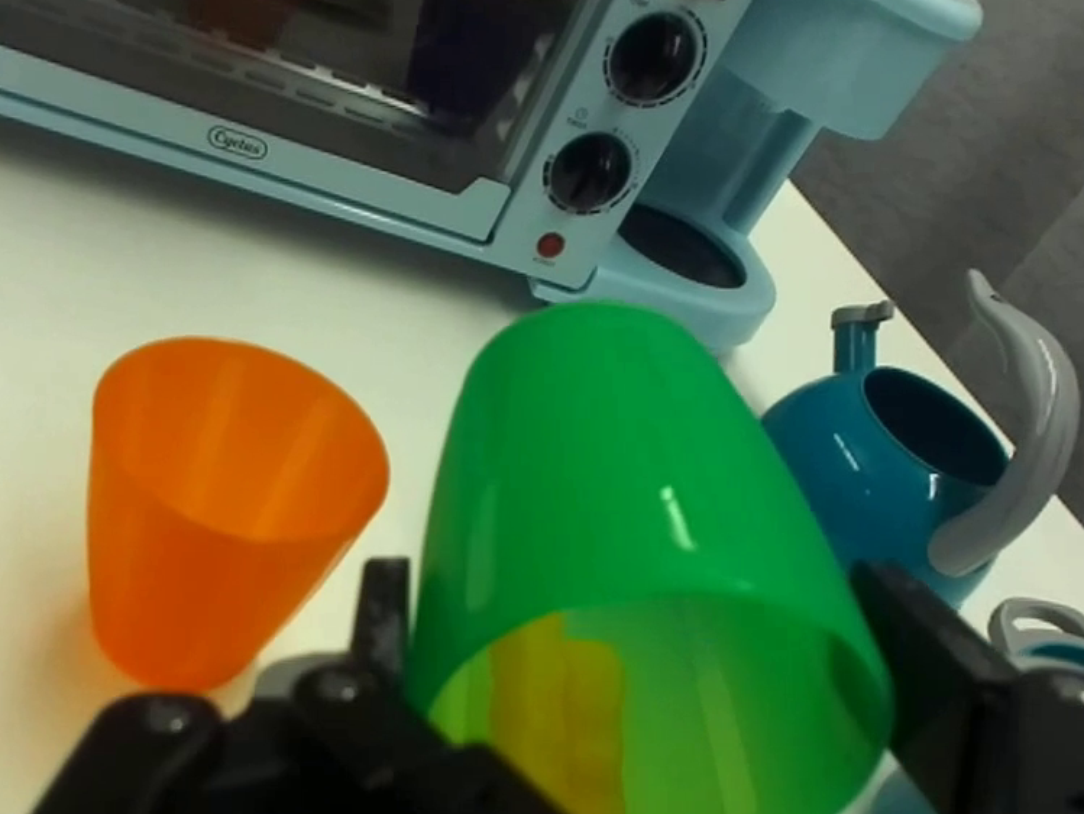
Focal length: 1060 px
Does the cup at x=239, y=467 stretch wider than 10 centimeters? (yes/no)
no

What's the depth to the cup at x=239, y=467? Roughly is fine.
30 centimeters

